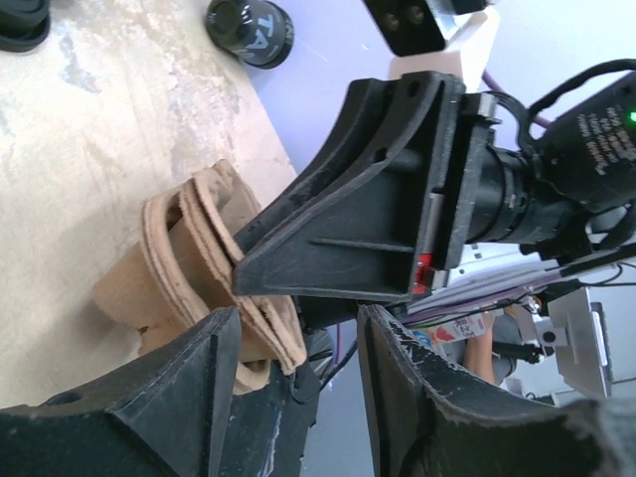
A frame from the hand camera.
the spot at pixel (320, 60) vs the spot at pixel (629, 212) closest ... the spot at pixel (629, 212)
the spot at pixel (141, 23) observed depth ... 40.4 centimeters
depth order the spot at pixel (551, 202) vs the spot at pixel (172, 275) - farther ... the spot at pixel (551, 202)
